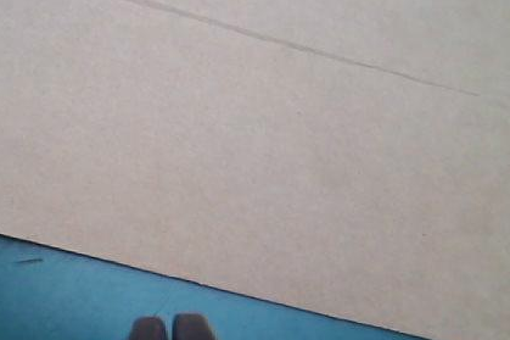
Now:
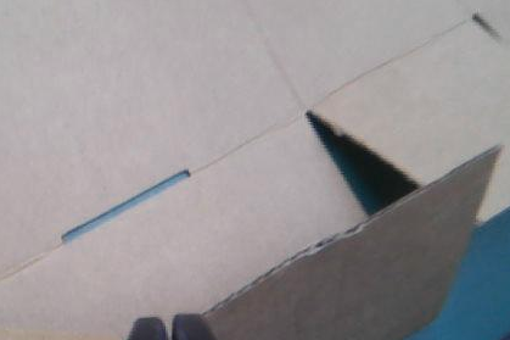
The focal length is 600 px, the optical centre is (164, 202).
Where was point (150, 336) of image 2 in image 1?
on the gripper
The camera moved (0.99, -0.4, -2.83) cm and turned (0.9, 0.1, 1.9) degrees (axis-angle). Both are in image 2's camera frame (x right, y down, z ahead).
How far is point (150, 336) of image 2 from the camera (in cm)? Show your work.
In image 1: it moves with the camera, so can't triangulate
Estimated depth ≈ 10.5 cm
